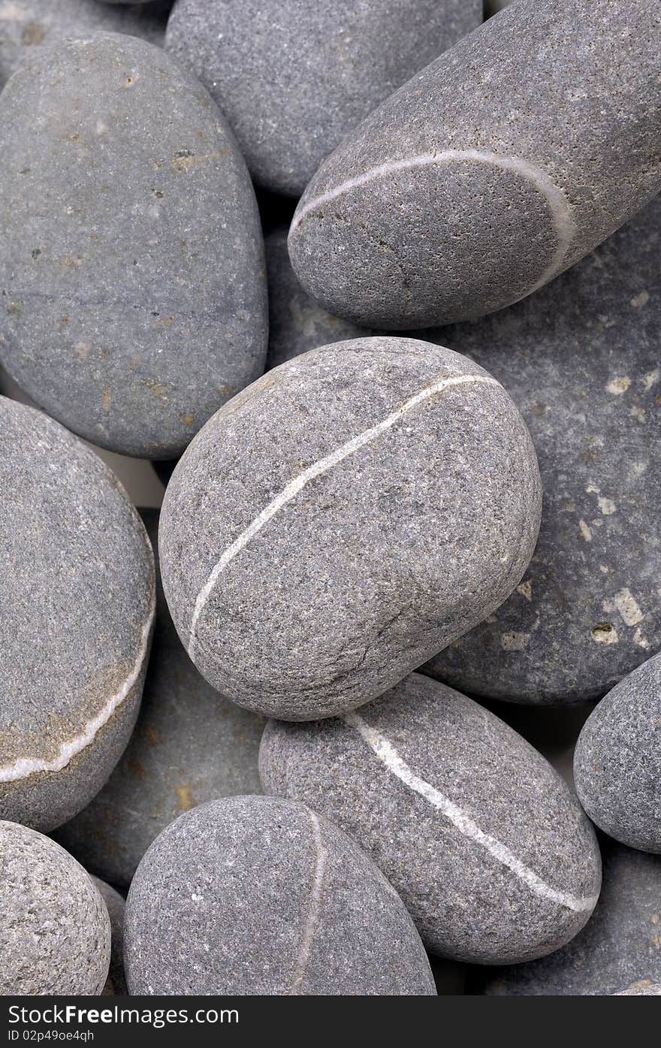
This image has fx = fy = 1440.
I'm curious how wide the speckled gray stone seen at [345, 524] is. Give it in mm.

47 mm

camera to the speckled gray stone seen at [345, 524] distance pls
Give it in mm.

208 mm

